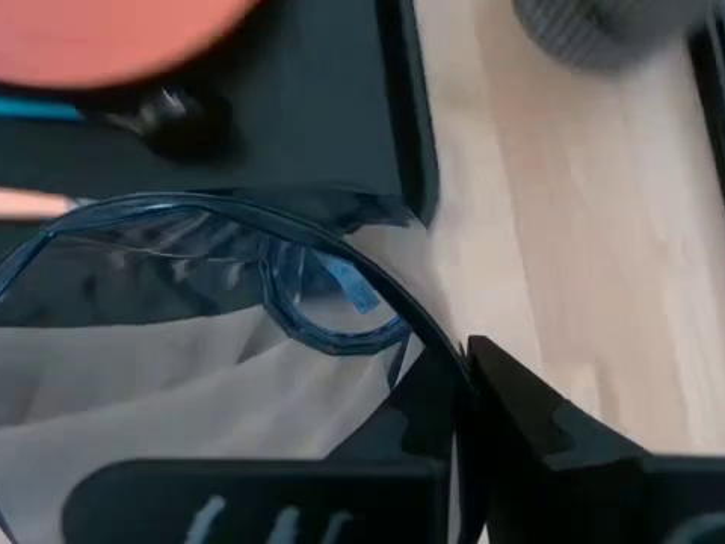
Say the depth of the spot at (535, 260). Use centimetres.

31.1 centimetres

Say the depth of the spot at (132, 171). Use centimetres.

30.3 centimetres

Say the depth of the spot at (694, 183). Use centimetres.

32.2 centimetres

